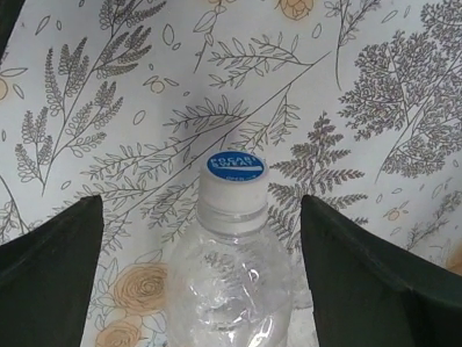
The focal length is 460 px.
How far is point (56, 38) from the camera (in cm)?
18.2
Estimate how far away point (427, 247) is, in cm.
31.5
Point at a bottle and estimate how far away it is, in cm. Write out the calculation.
Location: (229, 286)
Edges: (167, 285), (290, 285)
Size in pixels = 290 - 167 = 123 px
Real size: about 5.8 cm
Distance = focal length * real size / size in pixels = 460 * 5.8 / 123 = 21.7 cm
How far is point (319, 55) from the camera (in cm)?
21.9
